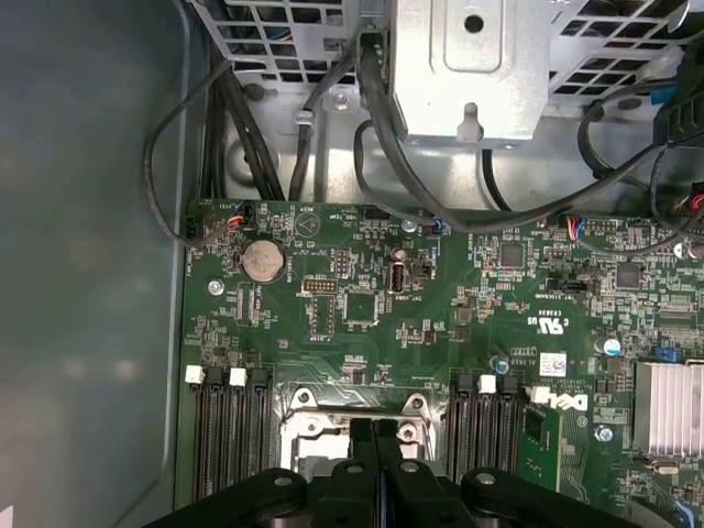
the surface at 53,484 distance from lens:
0.131 m
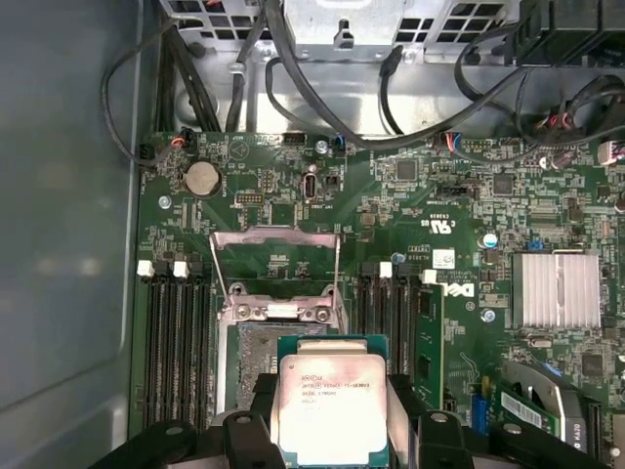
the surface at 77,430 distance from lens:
0.185 m
